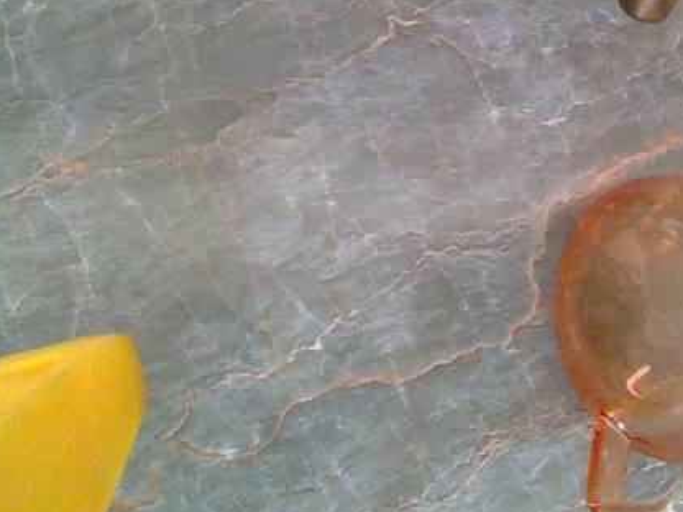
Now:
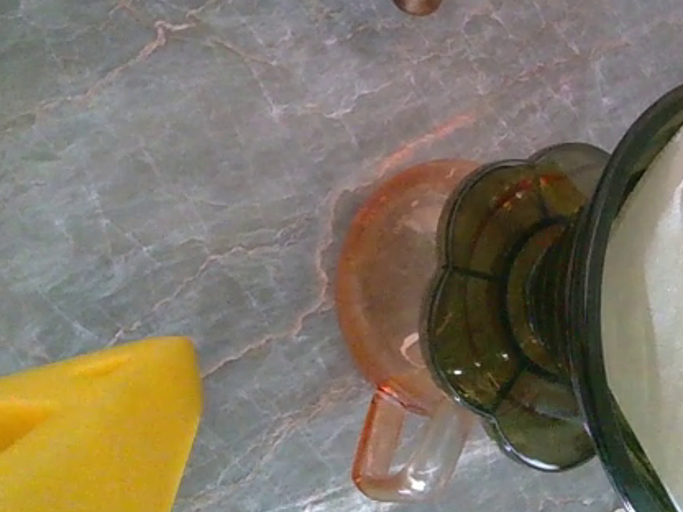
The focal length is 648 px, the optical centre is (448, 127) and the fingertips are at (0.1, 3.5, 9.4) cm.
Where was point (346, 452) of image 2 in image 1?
[552, 486]
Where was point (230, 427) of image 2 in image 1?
[437, 437]
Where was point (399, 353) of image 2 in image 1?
[615, 381]
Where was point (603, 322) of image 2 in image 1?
out of view
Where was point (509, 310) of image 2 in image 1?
out of view
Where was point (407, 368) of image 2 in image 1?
[626, 397]
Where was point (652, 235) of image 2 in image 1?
out of view
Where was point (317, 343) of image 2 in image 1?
[527, 359]
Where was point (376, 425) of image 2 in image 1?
[606, 448]
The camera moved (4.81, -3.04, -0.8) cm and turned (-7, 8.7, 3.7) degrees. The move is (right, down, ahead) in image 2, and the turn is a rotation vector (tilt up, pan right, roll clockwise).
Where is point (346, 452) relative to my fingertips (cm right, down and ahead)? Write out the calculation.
Match in image 1: (552, 486)
Lens distortion: small
With the camera's turn undone = (552, 486) rotated by (7, -8.7, -3.7) degrees = (469, 381)
Parallax in x = 469 - 346 = 123 px
Pixels from centre = 469 - 448 = 21 px
Depth = (focal length * move right - pixels from centre * move ahead) / parallax = (648 * 4.81 - 21 * (-0.8)) / 123 = (3116.88 - (-16.8)) / 123 = 3133.68 / 123 = 25.5 cm
Right of the camera = (x - centre x) * depth / focal length = (346 - 448) * 25.5 / 648 = -4.0 cm
Down from the camera = (y - centre y) * depth / focal length = (452 - 127) * 25.5 / 648 = 12.8 cm
From the fingertips = (right, down, depth) - fingertips = (-4.0, 12.8, 25.5) - (0.1, 3.5, 9.4) = (-4.1, 9.3, 16.1) cm
Would closing now pinch that exact spot? no
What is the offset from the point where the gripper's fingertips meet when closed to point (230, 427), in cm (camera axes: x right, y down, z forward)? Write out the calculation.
Match in image 1: (437, 437)
Lens distortion: small
With the camera's turn undone = (437, 437) rotated by (7, -8.7, -3.7) degrees = (357, 351)
Parallax in x = 357 - 230 = 127 px
Pixels from centre = 357 - 448 = -91 px
Depth = (focal length * move right - pixels from centre * move ahead) / parallax = (648 * 4.81 - (-91) * (-0.8)) / 127 = (3116.88 - 72.8) / 127 = 3044.08 / 127 = 24.0 cm
Right of the camera: about -8.2 cm
Down from the camera: about 11.2 cm
From the fingertips = (right, down, depth) - fingertips = (-8.2, 11.2, 24.0) - (0.1, 3.5, 9.4) = (-8.3, 7.7, 14.6) cm
Would closing now pinch that exact spot? no
